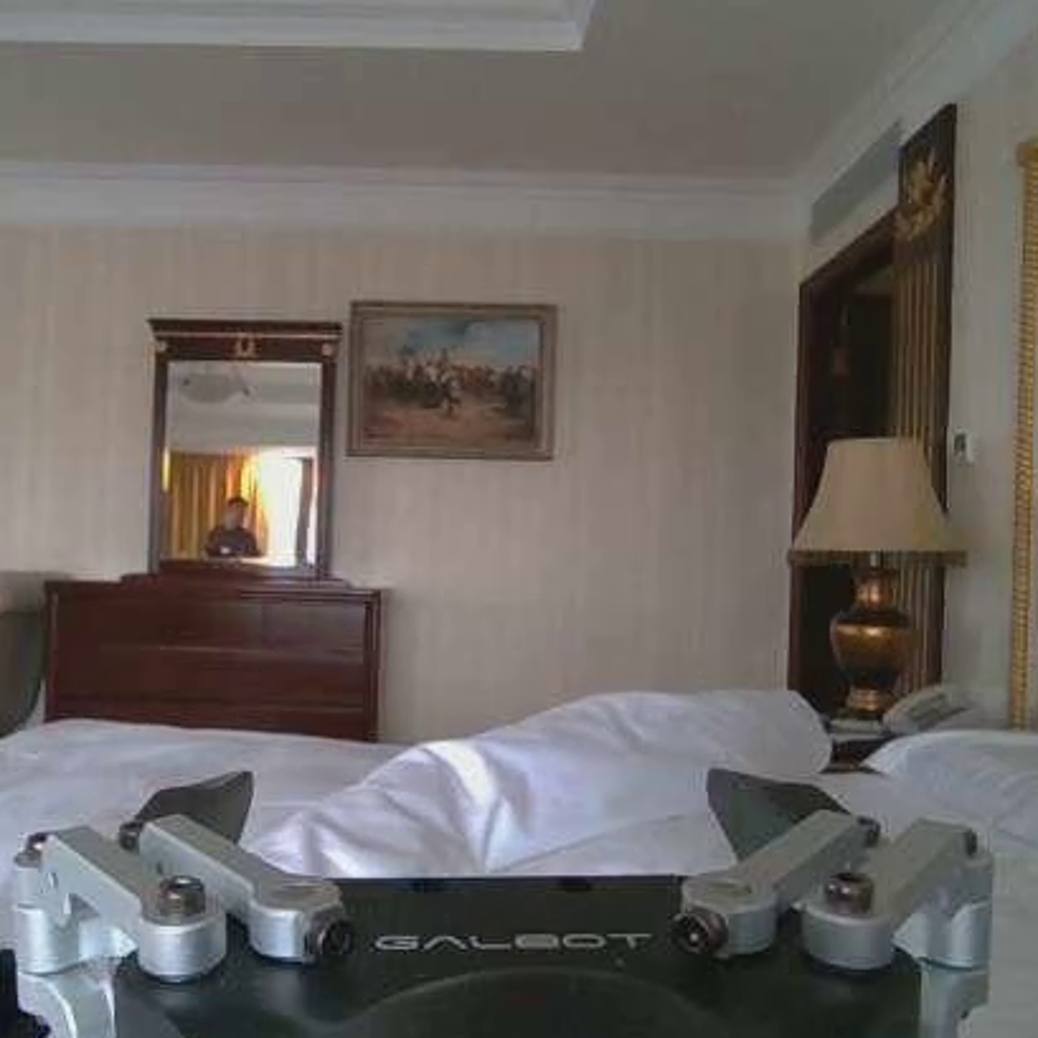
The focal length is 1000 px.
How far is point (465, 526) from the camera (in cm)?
388.9
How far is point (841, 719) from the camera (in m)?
2.50
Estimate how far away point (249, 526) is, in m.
3.88
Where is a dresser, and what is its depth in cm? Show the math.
Location: (206, 648)
Opposite edges: (48, 638), (380, 660)
Apparent size = √((380 - 48)² + (660 - 638)²) = 333 px
Actual size ≈ 115.4 cm
Depth = focal length · actual size / apparent size = 1000 · 115.4 / 333 = 346.5 cm
